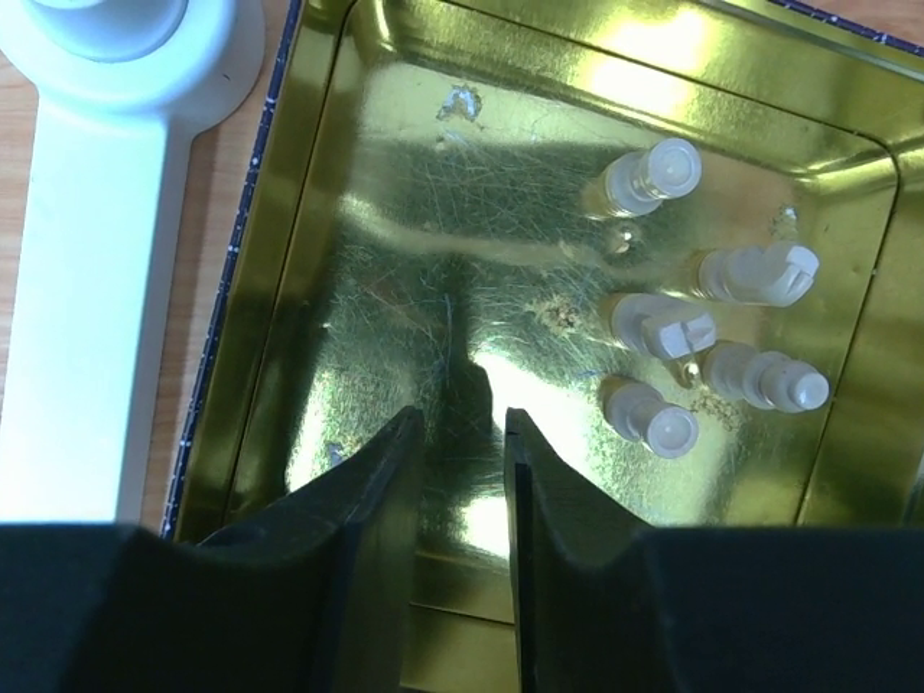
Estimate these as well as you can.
Question: Is the gold tin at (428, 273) less than 1.4 in from the gripper's fingertips?
Answer: no

